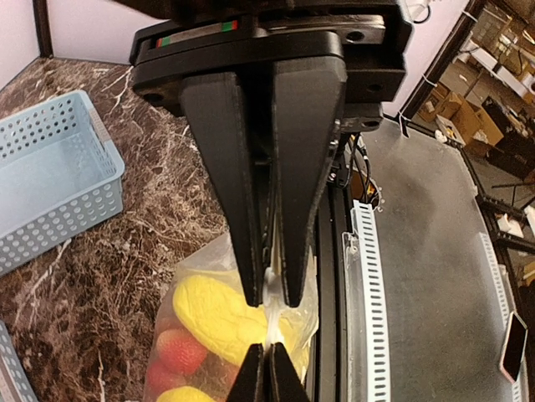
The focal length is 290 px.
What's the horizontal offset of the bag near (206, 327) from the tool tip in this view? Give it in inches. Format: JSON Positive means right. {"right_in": -1.5}
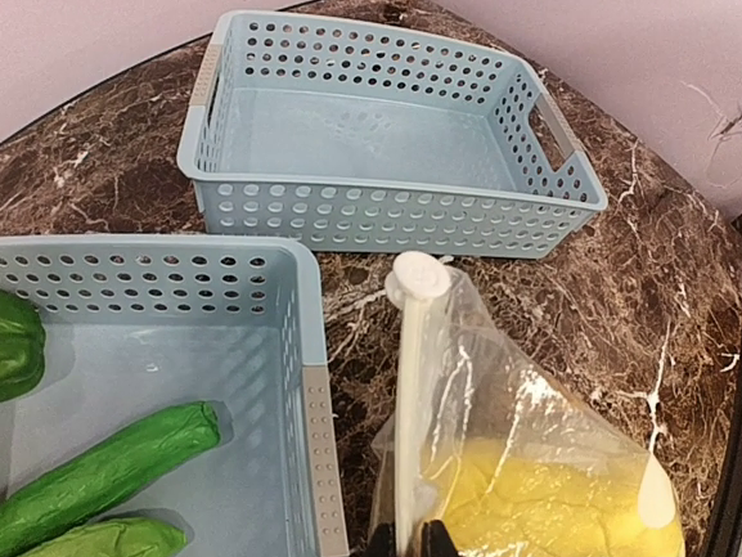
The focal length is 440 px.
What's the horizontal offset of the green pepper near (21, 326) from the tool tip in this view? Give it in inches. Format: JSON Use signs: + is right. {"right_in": -8.3}
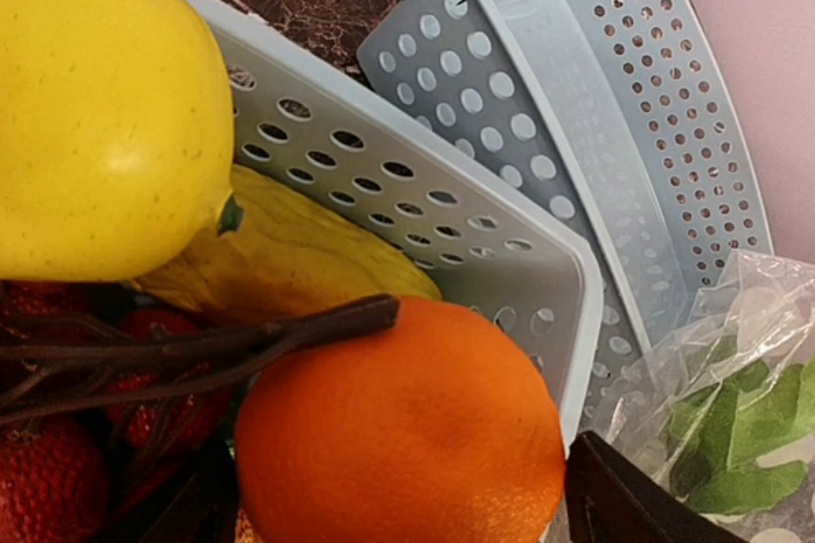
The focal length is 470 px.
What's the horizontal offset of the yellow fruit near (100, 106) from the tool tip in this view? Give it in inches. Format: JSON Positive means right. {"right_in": -1.4}
